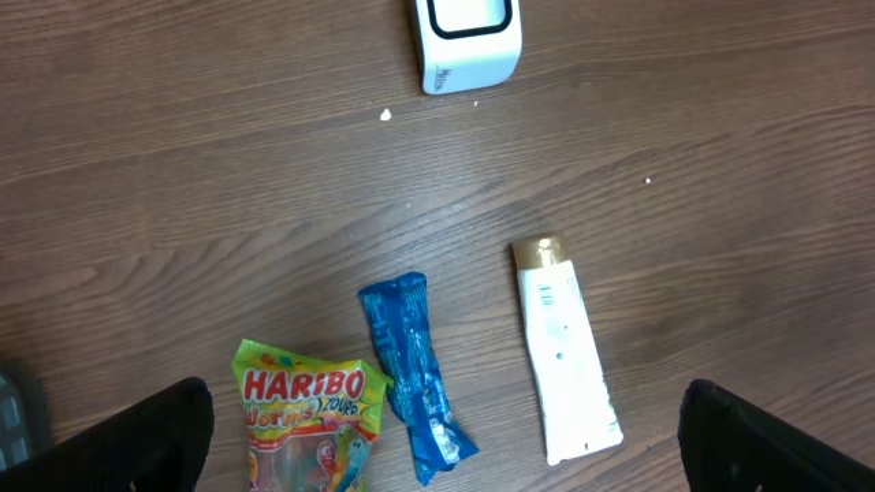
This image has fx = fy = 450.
The estimated width of the white tube is 58 mm.
The maximum extent of the white tube is roughly 215 mm.
The z-distance from the camera to the packet seen at (311, 397) is 363 mm.
